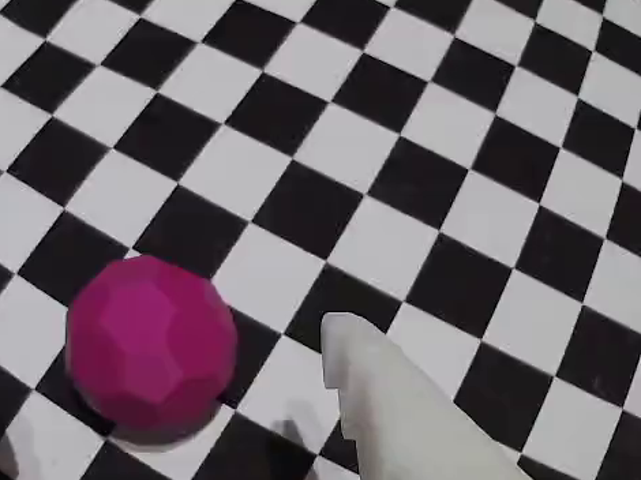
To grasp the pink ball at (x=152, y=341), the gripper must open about 3.2 cm.
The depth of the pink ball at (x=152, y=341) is 12.9 cm.
